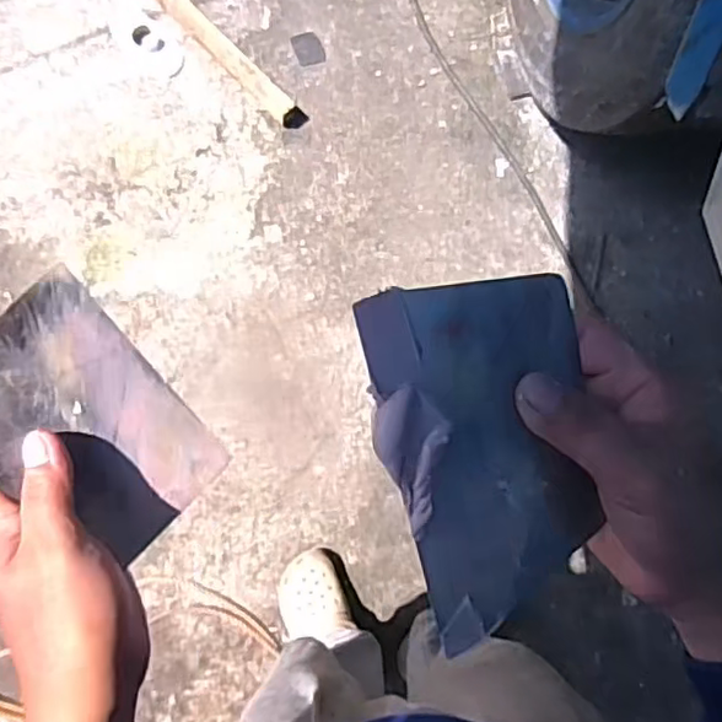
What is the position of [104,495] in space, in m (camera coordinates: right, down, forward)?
(-0.129, 0.068, 0.370)

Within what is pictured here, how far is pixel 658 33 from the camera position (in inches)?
45.85

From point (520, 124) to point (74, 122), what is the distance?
96.1 cm

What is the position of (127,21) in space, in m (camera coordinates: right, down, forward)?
(-0.492, -0.714, 1.539)

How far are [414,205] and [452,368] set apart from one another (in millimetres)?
1344

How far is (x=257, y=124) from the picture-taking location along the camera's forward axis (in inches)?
60.55

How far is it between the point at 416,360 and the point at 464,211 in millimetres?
1382

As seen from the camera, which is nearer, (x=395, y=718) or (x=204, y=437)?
(x=204, y=437)

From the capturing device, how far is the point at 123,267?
1473mm

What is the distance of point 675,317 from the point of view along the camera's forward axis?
165.7 centimetres

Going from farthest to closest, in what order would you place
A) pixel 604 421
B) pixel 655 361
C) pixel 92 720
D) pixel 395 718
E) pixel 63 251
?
1. pixel 655 361
2. pixel 63 251
3. pixel 395 718
4. pixel 92 720
5. pixel 604 421

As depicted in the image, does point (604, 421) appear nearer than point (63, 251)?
Yes

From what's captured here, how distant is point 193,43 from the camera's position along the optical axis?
60.43 inches

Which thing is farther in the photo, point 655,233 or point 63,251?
point 655,233

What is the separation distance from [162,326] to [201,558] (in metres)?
0.457

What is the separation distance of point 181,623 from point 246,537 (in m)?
0.192

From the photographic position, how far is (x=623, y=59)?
4.163ft

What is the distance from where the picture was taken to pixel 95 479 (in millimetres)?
368

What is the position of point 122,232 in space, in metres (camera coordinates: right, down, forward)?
(-0.485, -0.260, 1.484)

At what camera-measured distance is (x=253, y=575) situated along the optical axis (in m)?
1.378

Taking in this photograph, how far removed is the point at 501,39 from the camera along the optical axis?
166.5 centimetres

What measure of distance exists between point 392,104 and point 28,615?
57.01 inches

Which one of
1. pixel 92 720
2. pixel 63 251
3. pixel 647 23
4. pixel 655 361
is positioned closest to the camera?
pixel 92 720
